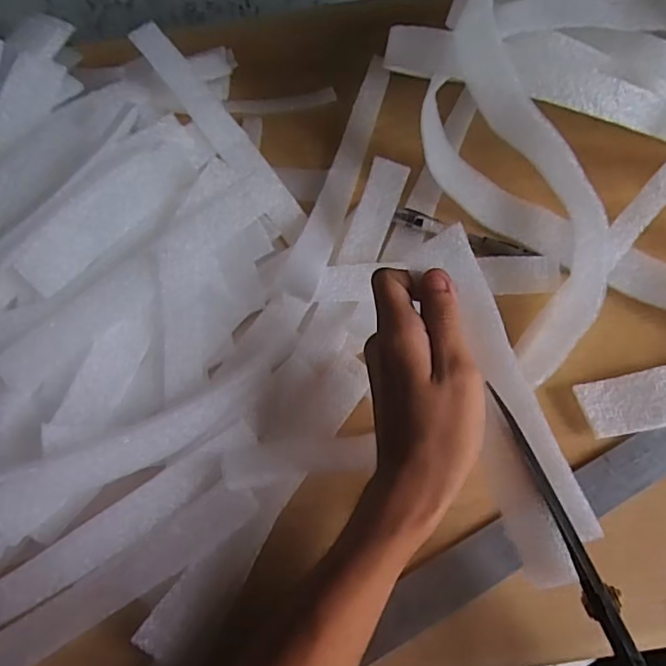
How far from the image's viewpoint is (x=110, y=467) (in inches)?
12.66

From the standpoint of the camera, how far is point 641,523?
1.084 feet

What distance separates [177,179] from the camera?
0.362 metres

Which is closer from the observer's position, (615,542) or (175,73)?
(615,542)

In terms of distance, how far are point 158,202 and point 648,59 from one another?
355 millimetres

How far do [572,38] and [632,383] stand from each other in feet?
0.758

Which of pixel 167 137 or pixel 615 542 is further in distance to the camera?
pixel 167 137

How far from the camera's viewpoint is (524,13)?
363mm

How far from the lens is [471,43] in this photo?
0.331m

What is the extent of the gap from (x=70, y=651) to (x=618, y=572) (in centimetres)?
31.9

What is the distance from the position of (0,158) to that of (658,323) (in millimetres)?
447

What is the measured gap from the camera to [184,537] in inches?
12.66

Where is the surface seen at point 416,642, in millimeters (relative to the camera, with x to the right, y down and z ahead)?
(48, 177, 314)

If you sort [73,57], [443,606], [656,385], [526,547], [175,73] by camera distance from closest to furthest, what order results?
[526,547], [443,606], [656,385], [175,73], [73,57]

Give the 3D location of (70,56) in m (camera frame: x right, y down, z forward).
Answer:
(-0.227, -0.239, 0.476)

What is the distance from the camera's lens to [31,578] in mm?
322

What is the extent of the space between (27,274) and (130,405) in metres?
0.097

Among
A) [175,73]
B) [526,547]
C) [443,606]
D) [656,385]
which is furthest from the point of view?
[175,73]

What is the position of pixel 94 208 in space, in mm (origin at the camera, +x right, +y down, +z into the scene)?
(-145, -76, 335)

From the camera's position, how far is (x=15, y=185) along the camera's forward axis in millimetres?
348

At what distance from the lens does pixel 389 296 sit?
11.41 inches

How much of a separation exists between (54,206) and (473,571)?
328 millimetres
